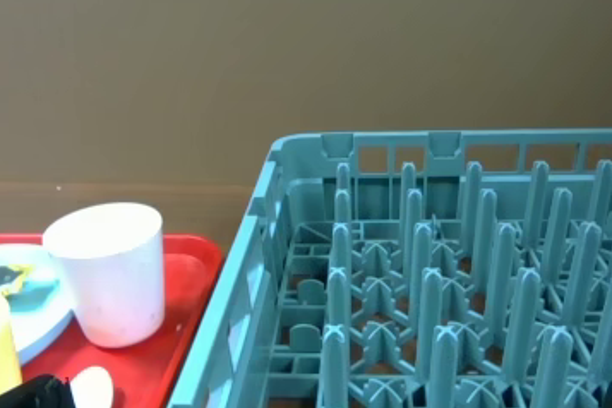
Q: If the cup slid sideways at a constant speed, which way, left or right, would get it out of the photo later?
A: right
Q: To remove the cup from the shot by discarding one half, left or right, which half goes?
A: left
